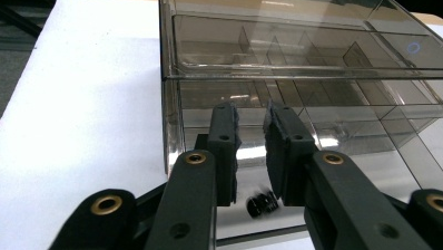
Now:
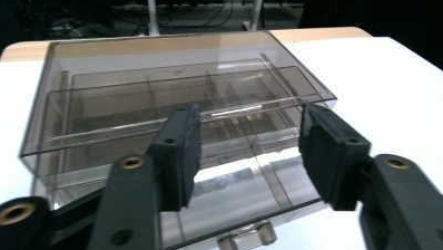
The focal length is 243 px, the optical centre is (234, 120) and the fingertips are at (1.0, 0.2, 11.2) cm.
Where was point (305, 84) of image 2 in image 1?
[439, 56]
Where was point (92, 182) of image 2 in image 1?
[203, 128]
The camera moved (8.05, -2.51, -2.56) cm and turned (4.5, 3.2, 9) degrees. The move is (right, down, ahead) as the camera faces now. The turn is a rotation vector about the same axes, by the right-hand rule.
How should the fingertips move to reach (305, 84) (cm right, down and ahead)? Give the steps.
Same point in image 1: (439, 56)
Lens distortion: small
Without the rotation = (439, 56) rotated by (-4.5, -3.2, -9) degrees = (403, 50)
Parallax in x = 403 - 305 = 98 px
Pixels from centre = 403 - 234 = 169 px
Depth = (focal length * move right - pixels from centre * move ahead) / parallax = (243 * 8.05 - 169 * (-2.56)) / 98 = (1956.15 - (-432.64)) / 98 = 2388.79 / 98 = 24.4 cm
Right of the camera = (x - centre x) * depth / focal length = (305 - 234) * 24.4 / 243 = 7.1 cm
Down from the camera = (y - centre y) * depth / focal length = (84 - 120) * 24.4 / 243 = -3.6 cm
Offset = (right, down, depth) - fingertips = (7.1, -3.6, 24.4) - (1.0, 0.2, 11.2) = (6.1, -3.8, 13.2) cm
Between the fingers? no
